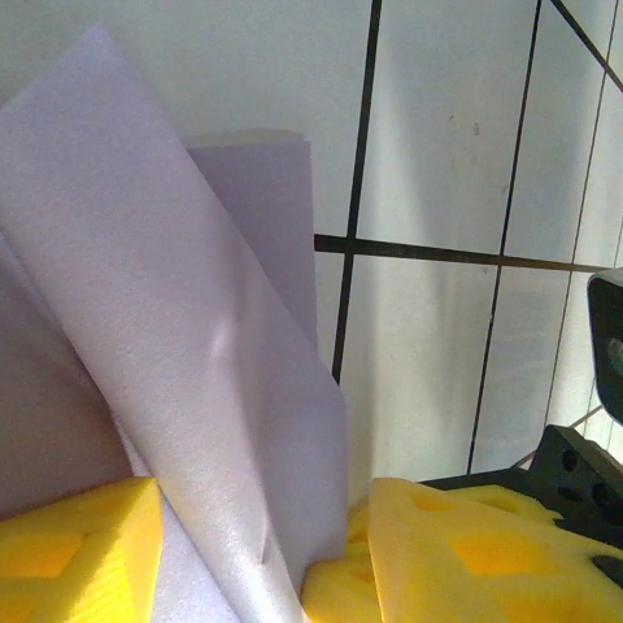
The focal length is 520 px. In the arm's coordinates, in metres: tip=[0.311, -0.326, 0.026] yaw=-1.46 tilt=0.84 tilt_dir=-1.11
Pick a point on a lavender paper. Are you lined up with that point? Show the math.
Lavender paper: at (168, 325)
Going straight down, the gripper lands at: (221, 479)
Offset right in the image ≈ -0.011 m
Offset up in the image ≈ 0.032 m
Image right, in the arm's axes = (cos(yaw), sin(yaw)) = (cos(-1.46), sin(-1.46)) = (0.111, -0.994)
Image up, in the arm's axes = (-sin(yaw), cos(yaw)) = (0.994, 0.111)
Move = offset right × image right + offset up × image up = -0.011 × (0.111, -0.994) + 0.032 × (0.994, 0.111) = (0.031, 0.014) m
New position = tip + move = (0.311, -0.326) + (0.031, 0.014) = (0.342, -0.312) m
Distance to move = √(0.031² + 0.014²) = 0.034 m
Lined up (within 0.02 m)? 0.034 ≥ 0.02, so no
